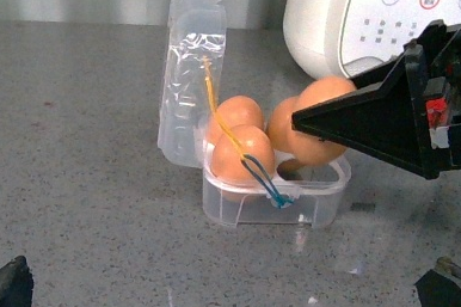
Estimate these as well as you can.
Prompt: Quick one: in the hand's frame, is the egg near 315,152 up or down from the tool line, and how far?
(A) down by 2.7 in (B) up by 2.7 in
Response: (A) down by 2.7 in

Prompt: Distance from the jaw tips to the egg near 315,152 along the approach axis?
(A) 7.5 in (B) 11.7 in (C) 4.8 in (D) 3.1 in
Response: (A) 7.5 in

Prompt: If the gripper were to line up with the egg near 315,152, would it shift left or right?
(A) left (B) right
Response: (B) right

